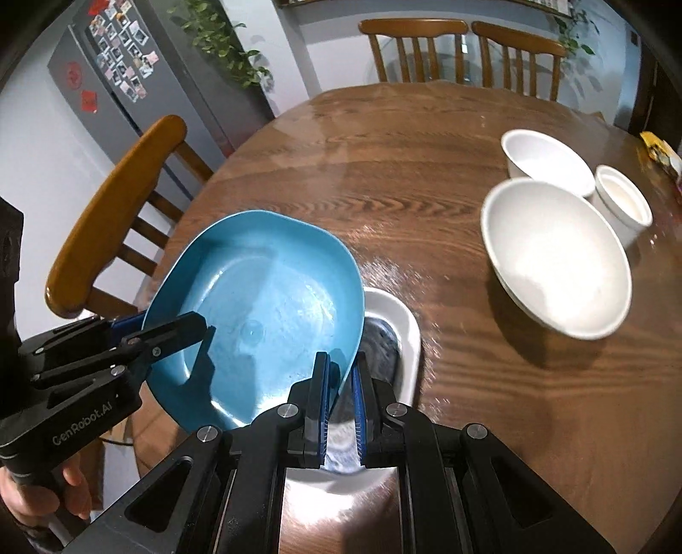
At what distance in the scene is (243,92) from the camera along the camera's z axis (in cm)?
93.4

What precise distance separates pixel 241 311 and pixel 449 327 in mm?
149

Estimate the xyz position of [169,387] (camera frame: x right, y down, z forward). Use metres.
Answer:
(-0.099, 0.056, 0.124)

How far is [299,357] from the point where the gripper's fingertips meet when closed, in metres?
0.02

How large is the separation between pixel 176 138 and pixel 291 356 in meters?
0.52

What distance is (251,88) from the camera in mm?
966

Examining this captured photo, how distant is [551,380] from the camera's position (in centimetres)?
14.4

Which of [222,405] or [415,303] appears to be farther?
[415,303]

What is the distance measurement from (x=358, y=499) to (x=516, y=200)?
0.854 feet

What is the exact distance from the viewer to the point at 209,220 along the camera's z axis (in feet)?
1.07

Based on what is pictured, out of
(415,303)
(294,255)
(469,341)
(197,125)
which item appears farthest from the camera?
(197,125)

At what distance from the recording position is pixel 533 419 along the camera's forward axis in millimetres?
136

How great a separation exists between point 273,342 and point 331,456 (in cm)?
9.6

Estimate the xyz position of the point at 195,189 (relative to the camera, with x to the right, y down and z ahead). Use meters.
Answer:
(-0.756, -0.541, 1.171)

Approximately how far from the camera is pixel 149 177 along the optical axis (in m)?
0.37

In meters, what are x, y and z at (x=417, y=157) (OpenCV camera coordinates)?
(0.098, -0.167, 0.285)

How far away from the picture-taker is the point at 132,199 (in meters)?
0.34

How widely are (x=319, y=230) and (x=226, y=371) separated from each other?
0.10m

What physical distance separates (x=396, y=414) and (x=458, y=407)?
4.47 inches

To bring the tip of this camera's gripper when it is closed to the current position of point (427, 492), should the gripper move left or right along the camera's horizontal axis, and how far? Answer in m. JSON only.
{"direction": "right", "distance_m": 0.020}

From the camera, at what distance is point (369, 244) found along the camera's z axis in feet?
0.79

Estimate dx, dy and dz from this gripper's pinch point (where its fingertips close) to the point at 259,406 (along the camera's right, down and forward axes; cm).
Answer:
(-4.3, 2.5, -0.3)

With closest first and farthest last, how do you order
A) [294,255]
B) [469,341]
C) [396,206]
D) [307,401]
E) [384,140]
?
[307,401] → [294,255] → [469,341] → [396,206] → [384,140]

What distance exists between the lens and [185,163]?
0.44m

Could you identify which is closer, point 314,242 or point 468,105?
point 314,242

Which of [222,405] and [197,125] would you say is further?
[197,125]

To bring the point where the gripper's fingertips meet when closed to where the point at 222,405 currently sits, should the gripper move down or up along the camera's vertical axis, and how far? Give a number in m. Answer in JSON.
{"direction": "down", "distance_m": 0.029}
